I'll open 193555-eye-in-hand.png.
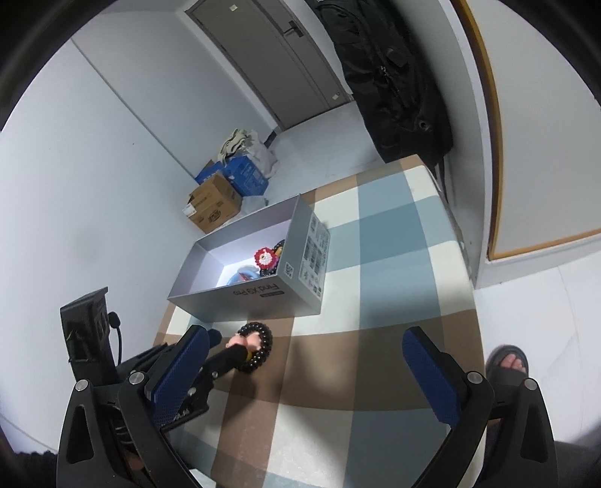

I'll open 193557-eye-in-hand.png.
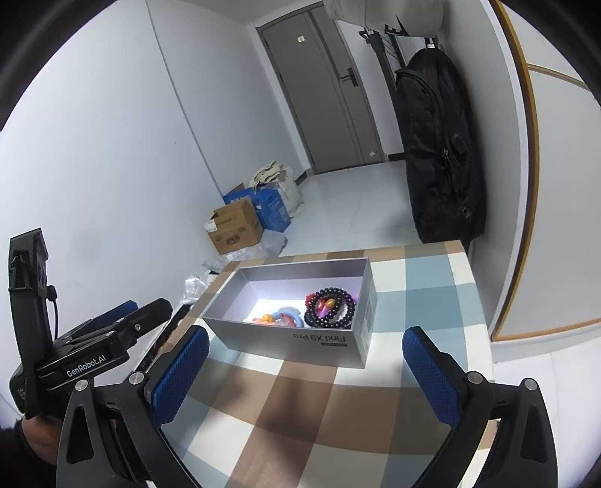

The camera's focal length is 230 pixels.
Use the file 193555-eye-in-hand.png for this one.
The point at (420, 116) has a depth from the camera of 12 inches.
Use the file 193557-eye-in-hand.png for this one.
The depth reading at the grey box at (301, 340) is 8 inches.
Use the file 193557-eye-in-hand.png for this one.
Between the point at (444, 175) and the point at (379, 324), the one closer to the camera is the point at (379, 324).
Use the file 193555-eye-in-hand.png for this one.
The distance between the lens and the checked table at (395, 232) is 8 inches.
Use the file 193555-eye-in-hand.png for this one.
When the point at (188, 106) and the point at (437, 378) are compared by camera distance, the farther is the point at (188, 106).
